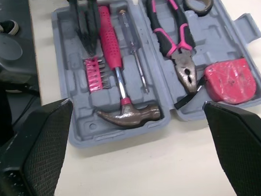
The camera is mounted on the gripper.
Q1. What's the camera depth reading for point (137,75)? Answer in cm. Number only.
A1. 24.2

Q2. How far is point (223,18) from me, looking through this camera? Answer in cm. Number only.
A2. 27.4

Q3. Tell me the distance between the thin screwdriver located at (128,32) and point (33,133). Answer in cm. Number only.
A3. 22.9

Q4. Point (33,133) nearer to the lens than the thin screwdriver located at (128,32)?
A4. yes

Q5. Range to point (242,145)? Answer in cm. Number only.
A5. 7.2

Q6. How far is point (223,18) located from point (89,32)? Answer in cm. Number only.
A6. 19.1

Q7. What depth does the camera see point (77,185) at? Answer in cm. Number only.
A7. 21.8

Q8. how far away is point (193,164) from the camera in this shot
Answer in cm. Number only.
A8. 23.1

